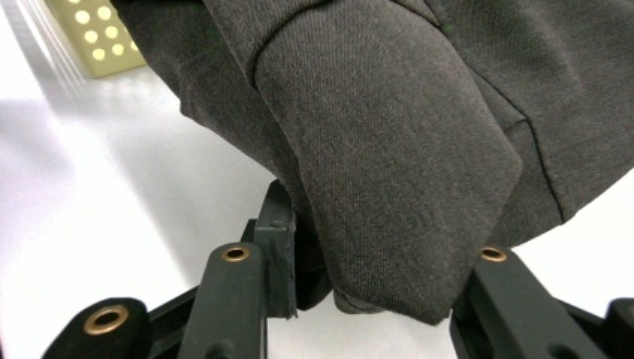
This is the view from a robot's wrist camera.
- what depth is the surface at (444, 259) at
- 6.6 cm
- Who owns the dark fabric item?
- I can't tell from the photo who owns it.
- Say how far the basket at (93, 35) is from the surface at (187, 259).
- 19.4 cm
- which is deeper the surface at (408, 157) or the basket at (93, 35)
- The basket at (93, 35)
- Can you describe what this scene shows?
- A black gripper is at a bunched piece of dark grey fabric with visible seams, above a plain white surface. Part of a yellowish object with round holes shows in the top left corner.
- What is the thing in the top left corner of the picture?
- It is part of a yellowish, basket-like object with rows of round holes.
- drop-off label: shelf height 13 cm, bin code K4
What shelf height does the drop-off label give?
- 13 cm
